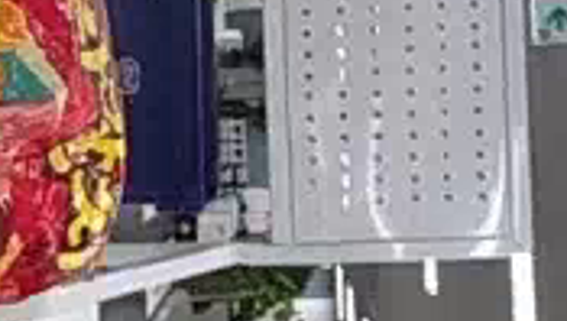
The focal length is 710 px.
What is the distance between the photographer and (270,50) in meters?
0.53

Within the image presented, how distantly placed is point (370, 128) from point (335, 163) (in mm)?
38

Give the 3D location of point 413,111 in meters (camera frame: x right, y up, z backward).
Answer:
(0.095, 0.038, -0.543)

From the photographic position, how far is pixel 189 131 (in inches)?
53.61

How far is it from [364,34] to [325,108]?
6.4 centimetres

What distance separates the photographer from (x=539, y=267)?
393.6 centimetres

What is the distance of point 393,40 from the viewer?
1.764 feet

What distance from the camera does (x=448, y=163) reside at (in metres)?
0.54

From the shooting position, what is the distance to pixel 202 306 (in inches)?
354.93

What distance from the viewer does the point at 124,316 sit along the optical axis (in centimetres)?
580.3

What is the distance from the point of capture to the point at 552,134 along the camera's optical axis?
3.68 meters

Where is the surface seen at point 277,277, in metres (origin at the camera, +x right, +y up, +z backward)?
(-0.118, -1.477, -9.170)

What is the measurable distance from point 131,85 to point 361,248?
0.93 meters

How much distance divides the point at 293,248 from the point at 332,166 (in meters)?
0.07

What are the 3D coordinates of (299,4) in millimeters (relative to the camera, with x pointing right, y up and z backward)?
(11, 119, -534)

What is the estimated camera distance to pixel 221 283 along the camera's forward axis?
28.843 feet

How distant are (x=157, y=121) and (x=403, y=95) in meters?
0.90
